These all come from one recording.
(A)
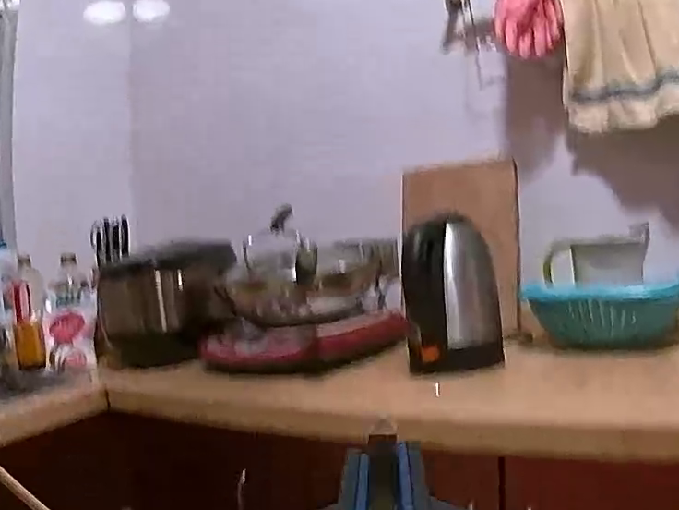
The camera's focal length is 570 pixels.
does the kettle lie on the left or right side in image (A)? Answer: Right.
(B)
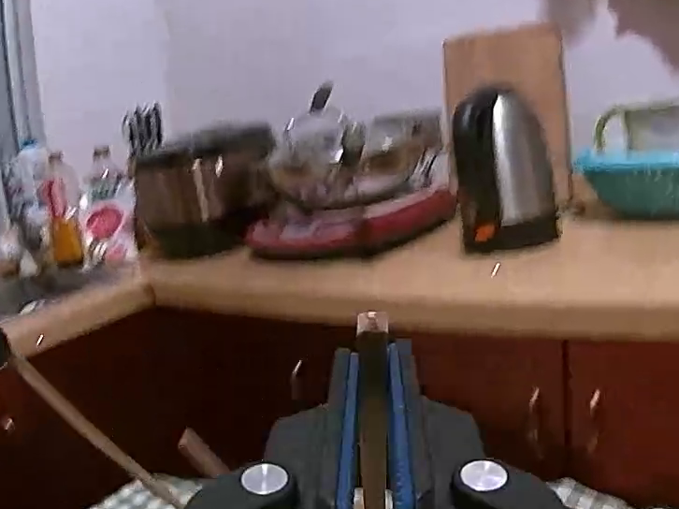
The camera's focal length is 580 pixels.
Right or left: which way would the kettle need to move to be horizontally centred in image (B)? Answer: Left.
